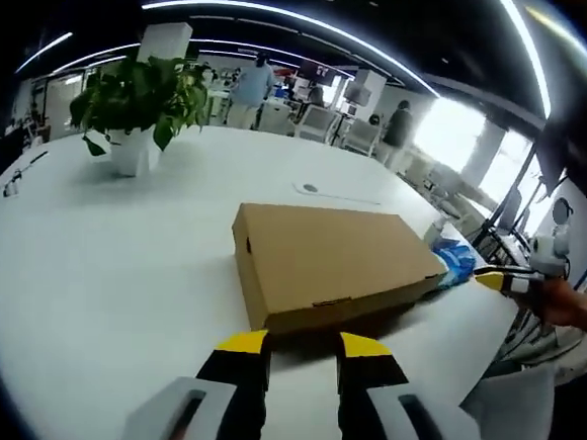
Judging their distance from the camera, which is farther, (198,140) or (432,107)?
(432,107)

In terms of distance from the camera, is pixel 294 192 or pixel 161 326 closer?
pixel 161 326

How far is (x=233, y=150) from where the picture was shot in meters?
0.674

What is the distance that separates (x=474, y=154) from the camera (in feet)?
9.599

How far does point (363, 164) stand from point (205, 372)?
1.079 m

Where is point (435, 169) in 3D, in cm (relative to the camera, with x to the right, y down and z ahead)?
(271.6, -103.2, 337.4)

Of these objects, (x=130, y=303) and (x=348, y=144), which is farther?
(x=348, y=144)

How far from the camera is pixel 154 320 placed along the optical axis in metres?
0.189

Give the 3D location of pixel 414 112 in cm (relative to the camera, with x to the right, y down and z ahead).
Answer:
(285.1, -265.6, 406.7)

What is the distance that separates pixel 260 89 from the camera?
2.247m

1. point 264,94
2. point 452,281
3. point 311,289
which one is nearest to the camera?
point 311,289

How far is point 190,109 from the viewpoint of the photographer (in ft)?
1.331

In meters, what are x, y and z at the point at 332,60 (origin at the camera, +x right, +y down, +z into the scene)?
(1.059, -4.748, 4.909)

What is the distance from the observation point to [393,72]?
12.804 feet

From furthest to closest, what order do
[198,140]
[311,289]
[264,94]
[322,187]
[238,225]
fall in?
[264,94] → [198,140] → [322,187] → [238,225] → [311,289]

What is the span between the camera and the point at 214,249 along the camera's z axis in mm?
309

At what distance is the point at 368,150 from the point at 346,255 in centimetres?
310.5

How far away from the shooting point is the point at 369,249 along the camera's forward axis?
0.252 metres

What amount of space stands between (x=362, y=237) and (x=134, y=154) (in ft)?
1.650

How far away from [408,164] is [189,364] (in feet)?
15.014

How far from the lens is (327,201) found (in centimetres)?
54.1

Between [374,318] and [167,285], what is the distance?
29.5 centimetres

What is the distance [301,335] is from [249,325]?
64 millimetres
